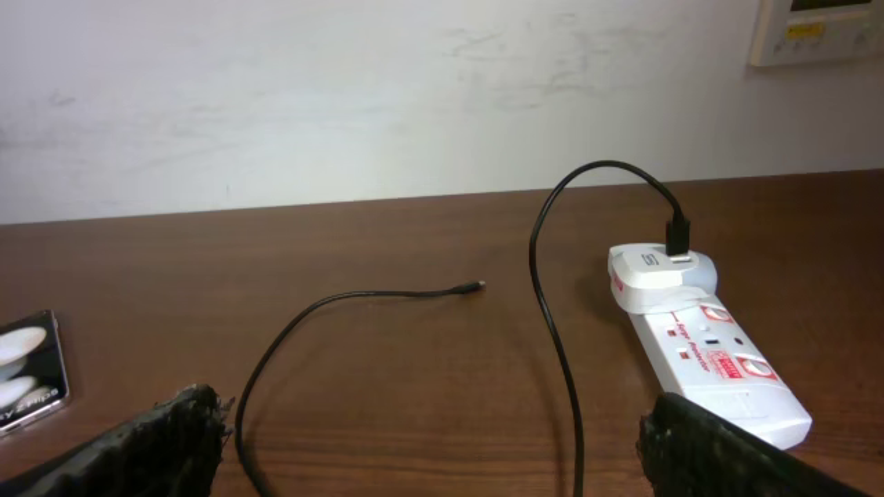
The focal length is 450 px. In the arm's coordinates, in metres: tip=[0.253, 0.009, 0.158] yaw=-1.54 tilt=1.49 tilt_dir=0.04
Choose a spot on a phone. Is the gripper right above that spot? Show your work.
Phone: pixel (35, 392)
Where the gripper would land: below the image
Offset right in the image ≈ -0.345 m
Offset up in the image ≈ 0.185 m
Image right, in the arm's axes = (cos(yaw), sin(yaw)) = (cos(-1.54), sin(-1.54)) = (0.031, -1.000)
Image up, in the arm's axes = (-sin(yaw), cos(yaw)) = (1.000, 0.031)
Move = offset right · image right + offset up · image up = -0.345 · (0.031, -1.000) + 0.185 · (1.000, 0.031) = (0.174, 0.351) m
Goal = tip + move = (0.253, 0.009) + (0.174, 0.351) = (0.427, 0.360) m
Length of the move = √(0.174² + 0.351²) = 0.392 m
Lined up (within 0.02 m)? 0.392 ≥ 0.02, so no
